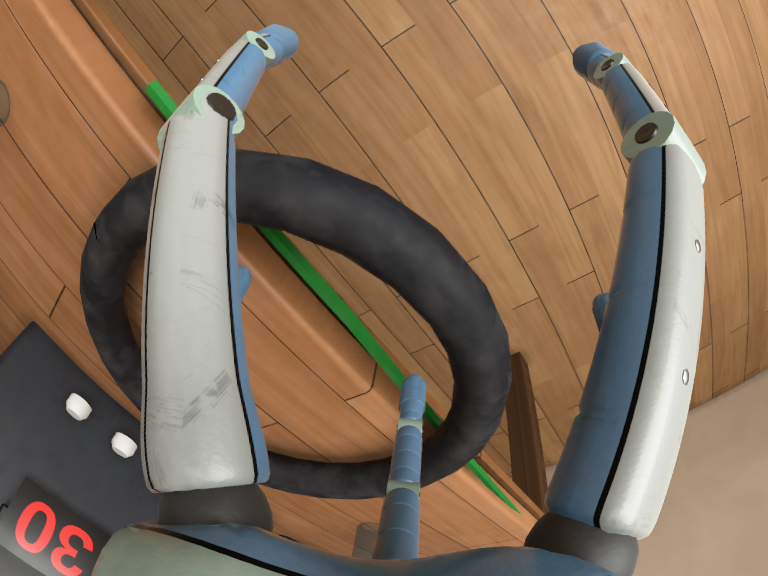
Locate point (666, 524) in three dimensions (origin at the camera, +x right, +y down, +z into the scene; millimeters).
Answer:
(1328, 1112, 1247)

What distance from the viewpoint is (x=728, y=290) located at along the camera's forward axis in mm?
1150

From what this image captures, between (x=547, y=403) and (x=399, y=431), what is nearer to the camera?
(x=399, y=431)

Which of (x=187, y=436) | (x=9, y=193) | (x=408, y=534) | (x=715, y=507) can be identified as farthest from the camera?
(x=715, y=507)

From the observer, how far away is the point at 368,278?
134.4 centimetres

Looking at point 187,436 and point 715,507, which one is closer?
point 187,436

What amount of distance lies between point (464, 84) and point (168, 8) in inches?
36.95

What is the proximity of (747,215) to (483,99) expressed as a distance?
1.090 metres

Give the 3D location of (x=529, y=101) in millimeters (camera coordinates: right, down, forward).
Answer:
(400, -513, 934)

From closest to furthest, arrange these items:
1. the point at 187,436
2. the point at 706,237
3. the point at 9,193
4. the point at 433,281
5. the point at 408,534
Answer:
the point at 187,436
the point at 408,534
the point at 433,281
the point at 9,193
the point at 706,237

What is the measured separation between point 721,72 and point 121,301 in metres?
1.527

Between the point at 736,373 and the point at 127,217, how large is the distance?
2.376m

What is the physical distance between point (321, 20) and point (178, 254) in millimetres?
1102

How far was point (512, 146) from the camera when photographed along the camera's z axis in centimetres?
101.7

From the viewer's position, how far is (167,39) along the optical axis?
35.88 inches

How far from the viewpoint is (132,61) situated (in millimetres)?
283

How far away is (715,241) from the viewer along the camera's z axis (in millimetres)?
1052

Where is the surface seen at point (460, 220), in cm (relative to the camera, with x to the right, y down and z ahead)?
(23.6, -20.9, 117.5)

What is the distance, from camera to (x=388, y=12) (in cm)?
84.4

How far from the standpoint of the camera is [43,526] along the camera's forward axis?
0.332m

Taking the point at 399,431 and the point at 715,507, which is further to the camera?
the point at 715,507

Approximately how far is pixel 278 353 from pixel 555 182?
0.982 meters

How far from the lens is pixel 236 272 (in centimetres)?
5.5
